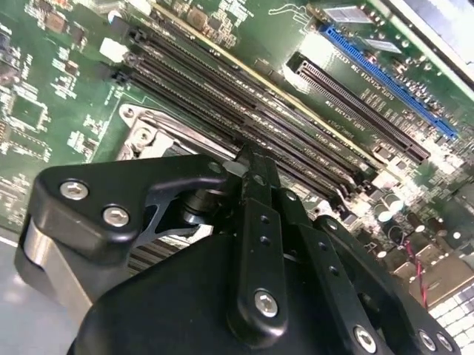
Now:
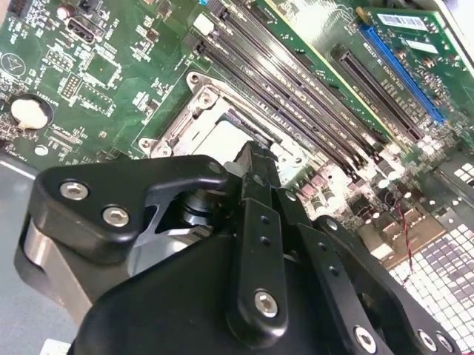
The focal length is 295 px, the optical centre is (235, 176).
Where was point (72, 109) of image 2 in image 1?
[7, 157]
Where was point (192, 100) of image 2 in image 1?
[129, 136]
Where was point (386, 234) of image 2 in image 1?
[398, 276]
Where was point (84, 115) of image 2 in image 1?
[21, 161]
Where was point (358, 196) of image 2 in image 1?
[358, 231]
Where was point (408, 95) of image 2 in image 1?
[402, 106]
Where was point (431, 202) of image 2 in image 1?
[455, 235]
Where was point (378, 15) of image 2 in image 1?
[324, 10]
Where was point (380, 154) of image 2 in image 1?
[373, 182]
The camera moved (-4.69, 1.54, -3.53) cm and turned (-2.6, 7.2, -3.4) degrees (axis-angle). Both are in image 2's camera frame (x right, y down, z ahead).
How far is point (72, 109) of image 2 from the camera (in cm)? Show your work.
Same point in image 1: (7, 157)
Lens distortion: small
With the camera's turn undone = (7, 157) rotated by (2.6, -7.2, 3.4) degrees = (-58, 124)
Disparity in x = -58 − 72 = -130 px
Pixels from centre = -58 − 235 = -293 px
Depth = (focal length × move right − pixels from centre × move ahead) ÷ disparity = (295 × (-4.69) − (-293) × (-3.53)) ÷ (-130) = (-1383.55 − 1034.29) ÷ (-130) = -2417.84 ÷ (-130) = 18.6 cm
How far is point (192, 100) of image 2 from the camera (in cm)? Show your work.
Same point in image 1: (129, 136)
Lens distortion: small
With the camera's turn undone = (129, 136) rotated by (2.6, -7.2, 3.4) degrees = (87, 112)
Disparity in x = 87 − 192 = -105 px
Pixels from centre = 87 − 235 = -148 px
Depth = (focal length × move right − pixels from centre × move ahead) ÷ disparity = (295 × (-4.69) − (-148) × (-3.53)) ÷ (-105) = (-1383.55 − 522.44) ÷ (-105) = -1905.99 ÷ (-105) = 18.2 cm
